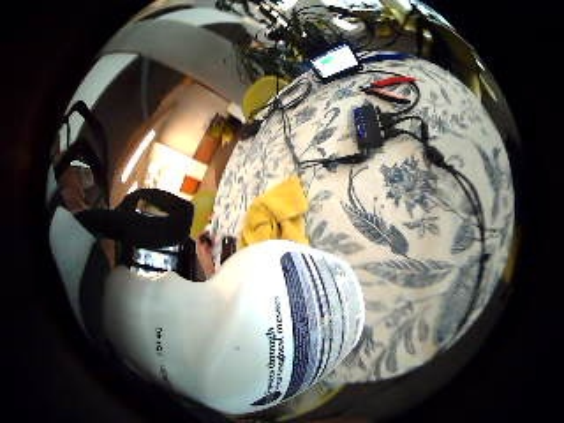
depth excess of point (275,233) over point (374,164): 2 inches.
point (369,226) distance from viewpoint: 6 inches.
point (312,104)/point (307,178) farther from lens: Point (312,104).
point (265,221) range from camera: 9 inches.
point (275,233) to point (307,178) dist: 4 inches.
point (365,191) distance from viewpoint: 7 inches.
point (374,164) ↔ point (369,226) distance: 3 inches.
